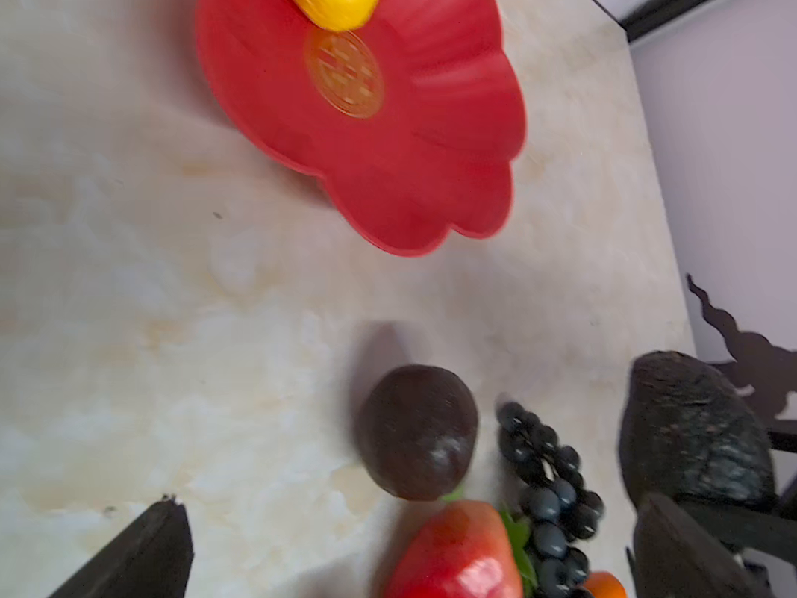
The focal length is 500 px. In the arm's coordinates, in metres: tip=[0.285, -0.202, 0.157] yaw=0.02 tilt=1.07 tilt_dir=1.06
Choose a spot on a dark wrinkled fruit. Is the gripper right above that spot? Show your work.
Dark wrinkled fruit: at (415, 431)
Where the gripper would land: (151, 499)
Gap right in the picture ≈ 0.097 m
Gap up in the picture ≈ 0.025 m
Picture right, in the arm's axes = (cos(yaw), sin(yaw)) = (cos(0.02), sin(0.02)) = (1.000, 0.020)
Picture up, in the arm's axes = (-sin(yaw), cos(yaw)) = (-0.020, 1.000)
Move = gap right * picture right + gap up * picture up = 0.097 * (1.000, 0.020) + 0.025 * (-0.020, 1.000) = (0.097, 0.027) m
New position = tip + move = (0.285, -0.202) + (0.097, 0.027) = (0.382, -0.175) m
Length of the move = sqrt(0.097^2 + 0.027^2) = 0.101 m
Lined up (within 0.02 m)? 0.101 >= 0.02, so no
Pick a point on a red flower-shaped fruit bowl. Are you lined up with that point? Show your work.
Red flower-shaped fruit bowl: at (385, 108)
Where the gripper would land: (151, 499)
Gap right in the picture ≈ 0.106 m
Gap up in the picture ≈ 0.219 m
Picture right, in the arm's axes = (cos(yaw), sin(yaw)) = (cos(0.02), sin(0.02)) = (1.000, 0.020)
Picture up, in the arm's axes = (-sin(yaw), cos(yaw)) = (-0.020, 1.000)
Move = gap right * picture right + gap up * picture up = 0.106 * (1.000, 0.020) + 0.219 * (-0.020, 1.000) = (0.102, 0.221) m
New position = tip + move = (0.285, -0.202) + (0.102, 0.221) = (0.387, 0.019) m
Length of the move = sqrt(0.102^2 + 0.221^2) = 0.243 m
Lined up (within 0.02 m)? 0.243 >= 0.02, so no
